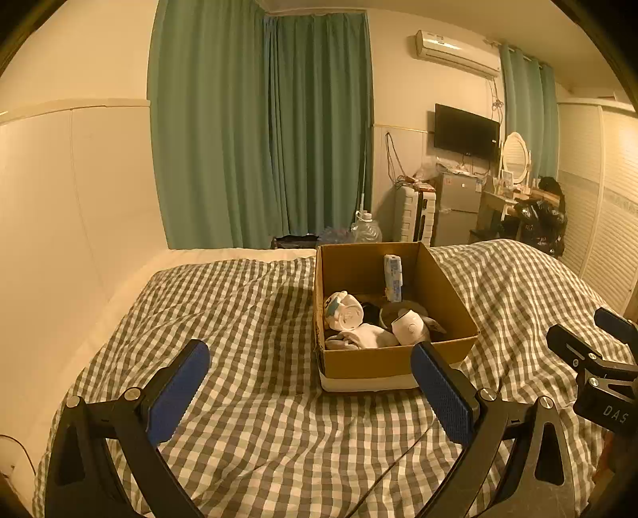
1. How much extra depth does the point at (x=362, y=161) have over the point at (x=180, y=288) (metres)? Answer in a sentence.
The difference in camera distance, the point at (x=362, y=161) minus the point at (x=180, y=288), is 1.62 meters.
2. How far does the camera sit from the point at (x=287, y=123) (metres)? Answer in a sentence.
The z-distance from the camera to the point at (x=287, y=123) is 1.93 meters.
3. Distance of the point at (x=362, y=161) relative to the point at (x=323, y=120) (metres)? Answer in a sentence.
Measured point to point, the point at (x=323, y=120) and the point at (x=362, y=161) are 0.53 meters apart.
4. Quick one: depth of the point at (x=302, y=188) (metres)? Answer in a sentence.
The depth at the point at (x=302, y=188) is 2.21 meters.
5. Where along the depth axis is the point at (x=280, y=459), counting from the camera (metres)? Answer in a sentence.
The distance from the camera to the point at (x=280, y=459) is 0.19 meters.
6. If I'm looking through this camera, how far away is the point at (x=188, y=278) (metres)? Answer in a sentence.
The depth of the point at (x=188, y=278) is 0.48 meters.
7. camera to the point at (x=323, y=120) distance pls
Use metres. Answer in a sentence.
Seen from the camera, the point at (x=323, y=120) lies at a depth of 1.91 meters.
